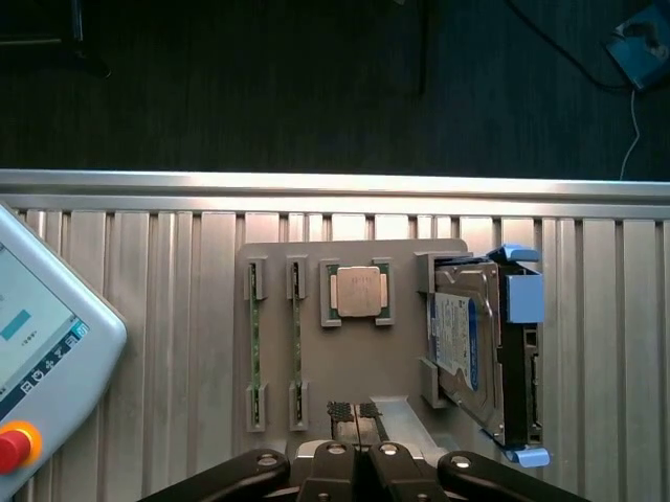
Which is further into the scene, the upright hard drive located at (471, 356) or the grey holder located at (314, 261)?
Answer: the grey holder
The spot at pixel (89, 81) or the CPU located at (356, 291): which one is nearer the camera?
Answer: the CPU located at (356, 291)
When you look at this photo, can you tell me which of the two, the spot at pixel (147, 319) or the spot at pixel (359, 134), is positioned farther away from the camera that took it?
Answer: the spot at pixel (359, 134)
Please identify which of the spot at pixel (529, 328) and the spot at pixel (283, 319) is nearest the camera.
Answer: the spot at pixel (529, 328)
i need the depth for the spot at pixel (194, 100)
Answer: about 122.4 cm
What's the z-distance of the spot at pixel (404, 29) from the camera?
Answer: about 127.6 cm
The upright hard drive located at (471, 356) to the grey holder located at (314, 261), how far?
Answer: about 16.2 cm
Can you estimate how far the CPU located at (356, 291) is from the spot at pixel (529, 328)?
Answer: about 15.9 cm
